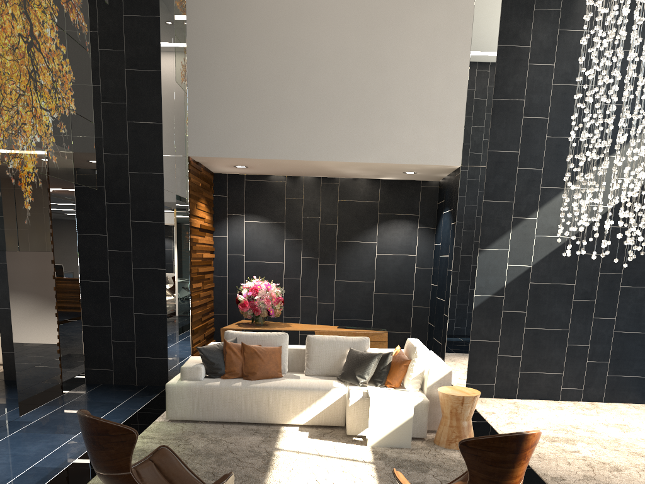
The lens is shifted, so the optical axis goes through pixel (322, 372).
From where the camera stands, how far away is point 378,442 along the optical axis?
4980 millimetres

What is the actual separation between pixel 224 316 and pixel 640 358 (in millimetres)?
5637

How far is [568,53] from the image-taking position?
611 centimetres

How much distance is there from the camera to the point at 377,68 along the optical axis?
6.17m

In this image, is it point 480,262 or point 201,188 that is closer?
point 480,262

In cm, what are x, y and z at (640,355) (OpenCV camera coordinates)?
(399, -21, 681)

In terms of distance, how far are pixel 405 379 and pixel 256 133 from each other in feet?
11.1

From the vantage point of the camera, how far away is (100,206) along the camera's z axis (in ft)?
21.4

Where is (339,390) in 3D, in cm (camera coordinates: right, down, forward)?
(17, 18, 540)

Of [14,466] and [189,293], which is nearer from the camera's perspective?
[14,466]

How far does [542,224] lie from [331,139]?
270 cm

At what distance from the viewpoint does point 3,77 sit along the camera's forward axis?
3517mm

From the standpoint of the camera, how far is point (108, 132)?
636 cm

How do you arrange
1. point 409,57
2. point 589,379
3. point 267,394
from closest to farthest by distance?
point 267,394 → point 409,57 → point 589,379

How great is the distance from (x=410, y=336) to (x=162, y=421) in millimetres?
4063

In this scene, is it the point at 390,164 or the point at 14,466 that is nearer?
the point at 14,466

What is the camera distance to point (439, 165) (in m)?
6.39

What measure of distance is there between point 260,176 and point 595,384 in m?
5.28

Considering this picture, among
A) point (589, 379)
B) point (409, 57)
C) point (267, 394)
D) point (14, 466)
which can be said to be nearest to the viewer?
point (14, 466)

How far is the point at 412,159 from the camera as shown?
20.9ft

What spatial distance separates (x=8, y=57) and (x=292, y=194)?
448cm

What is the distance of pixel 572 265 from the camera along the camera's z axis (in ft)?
21.6

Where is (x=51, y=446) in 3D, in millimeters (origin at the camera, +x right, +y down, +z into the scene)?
(-2355, 643, 4727)
